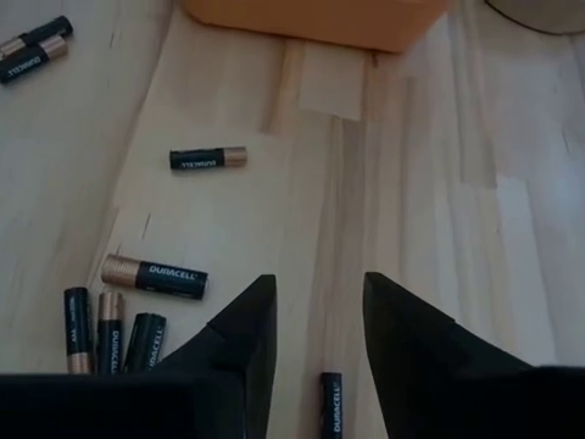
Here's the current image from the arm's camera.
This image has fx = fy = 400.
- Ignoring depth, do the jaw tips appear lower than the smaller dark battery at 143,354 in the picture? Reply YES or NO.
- NO.
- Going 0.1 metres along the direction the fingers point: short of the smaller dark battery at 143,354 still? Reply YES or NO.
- NO
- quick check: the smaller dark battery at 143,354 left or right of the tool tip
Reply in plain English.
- Relative to my fingers, the smaller dark battery at 143,354 is on my left.
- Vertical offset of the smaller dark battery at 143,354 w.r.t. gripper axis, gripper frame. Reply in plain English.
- The end-effector-frame vertical offset from the gripper line to the smaller dark battery at 143,354 comes out to 0.059 metres down.
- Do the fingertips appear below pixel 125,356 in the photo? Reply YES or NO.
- NO.
